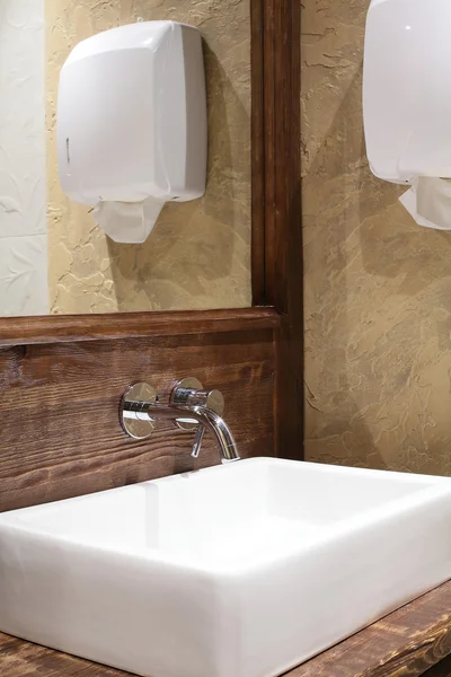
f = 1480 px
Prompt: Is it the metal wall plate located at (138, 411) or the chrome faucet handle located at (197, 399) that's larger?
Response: the chrome faucet handle

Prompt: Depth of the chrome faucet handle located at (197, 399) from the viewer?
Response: 1.72 meters

